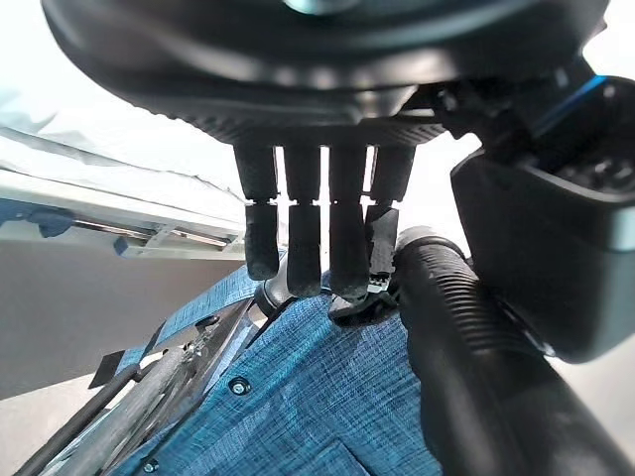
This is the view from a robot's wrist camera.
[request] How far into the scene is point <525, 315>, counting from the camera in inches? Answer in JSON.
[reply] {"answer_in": 2.9}
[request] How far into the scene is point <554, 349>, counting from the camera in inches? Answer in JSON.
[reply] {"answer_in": 2.8}
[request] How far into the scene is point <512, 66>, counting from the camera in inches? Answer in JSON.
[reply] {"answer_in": 2.1}
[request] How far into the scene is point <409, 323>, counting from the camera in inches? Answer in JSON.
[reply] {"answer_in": 3.5}
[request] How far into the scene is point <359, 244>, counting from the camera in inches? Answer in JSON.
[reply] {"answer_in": 4.6}
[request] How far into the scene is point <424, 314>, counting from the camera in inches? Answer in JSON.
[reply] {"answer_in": 3.3}
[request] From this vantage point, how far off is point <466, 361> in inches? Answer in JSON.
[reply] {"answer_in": 2.5}
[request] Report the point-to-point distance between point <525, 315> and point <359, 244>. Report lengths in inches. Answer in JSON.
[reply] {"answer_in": 2.4}
